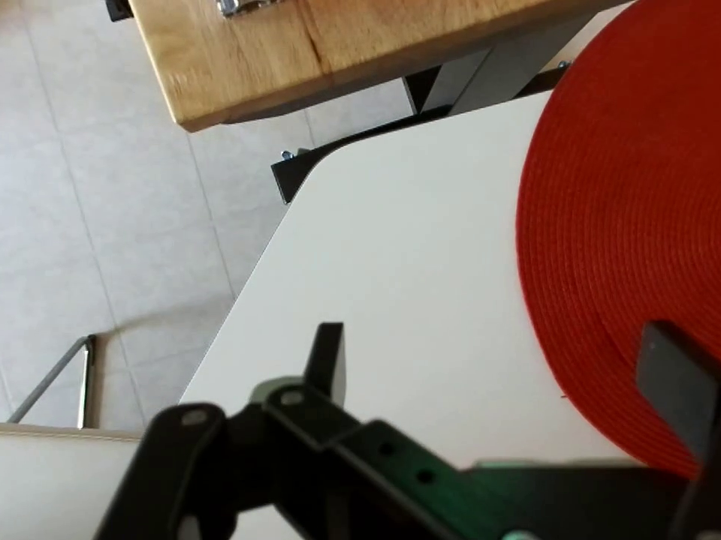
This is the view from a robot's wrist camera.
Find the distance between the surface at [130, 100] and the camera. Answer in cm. 114.5 cm.
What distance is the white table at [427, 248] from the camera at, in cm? 36.9 cm.
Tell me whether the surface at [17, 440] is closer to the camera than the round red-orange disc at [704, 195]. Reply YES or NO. NO.
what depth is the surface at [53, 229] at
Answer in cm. 116.0 cm.
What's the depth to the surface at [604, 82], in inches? 14.2 in.
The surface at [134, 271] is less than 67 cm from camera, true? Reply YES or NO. NO.
